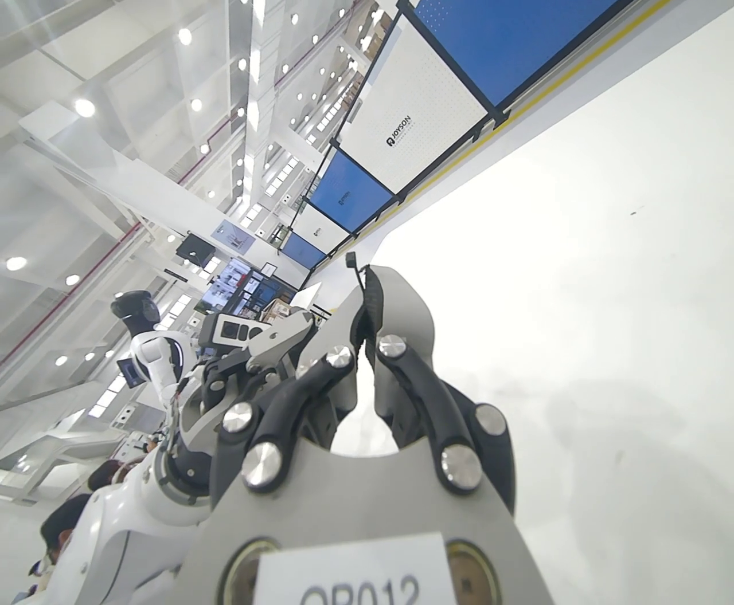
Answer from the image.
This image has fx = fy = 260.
### What is the depth value of the point at (393,365)?
Roughly 0.08 meters

### Which is farther away in this picture, the point at (314,193) or the point at (111,327)?
The point at (111,327)

### Tell me the distance from the viewpoint to the point at (167,215).
Roughly 3.63 meters

### Which is the far one, the point at (324,61) or the point at (385,307)?
The point at (324,61)

### What distance separates the point at (167,215) from the point at (324,61)?
Roughly 4.34 meters

